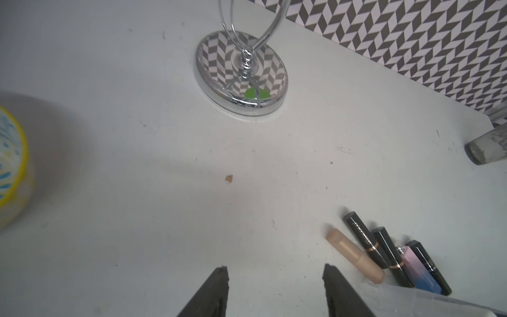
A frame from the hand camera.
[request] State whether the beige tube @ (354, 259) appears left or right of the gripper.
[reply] right
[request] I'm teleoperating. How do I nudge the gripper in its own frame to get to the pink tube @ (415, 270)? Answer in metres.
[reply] right: 0.211 metres; down: 0.148 metres; forward: 0.105 metres
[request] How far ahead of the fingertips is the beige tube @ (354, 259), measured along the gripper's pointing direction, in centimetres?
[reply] about 9.8 centimetres
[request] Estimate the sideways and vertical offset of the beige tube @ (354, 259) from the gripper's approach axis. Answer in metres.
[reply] right: 0.112 metres; down: 0.116 metres
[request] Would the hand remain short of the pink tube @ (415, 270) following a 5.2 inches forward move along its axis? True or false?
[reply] false
